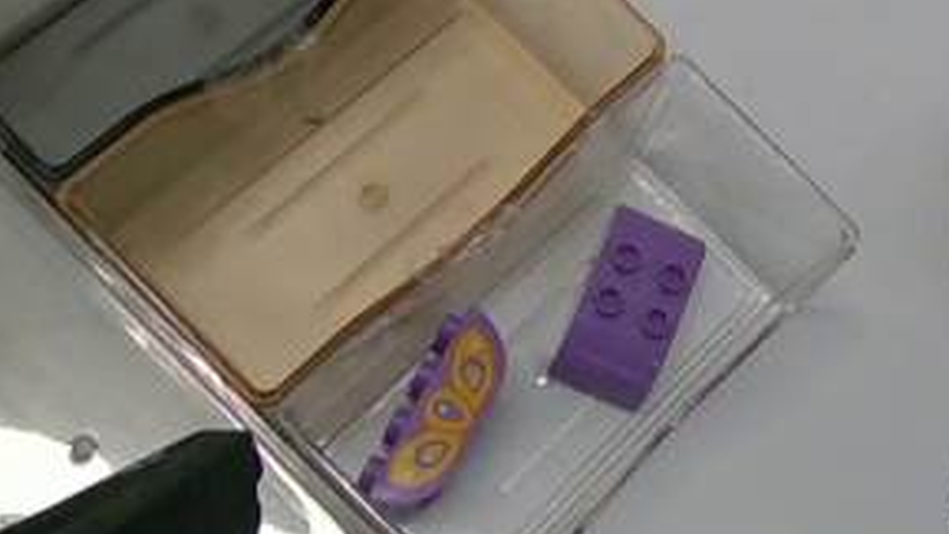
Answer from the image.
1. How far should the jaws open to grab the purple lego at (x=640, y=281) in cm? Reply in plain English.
About 3.1 centimeters across.
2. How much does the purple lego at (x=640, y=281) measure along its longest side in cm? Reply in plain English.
close to 5.9 centimeters
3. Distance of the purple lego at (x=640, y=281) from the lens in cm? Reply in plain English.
Close to 41.0 centimeters.
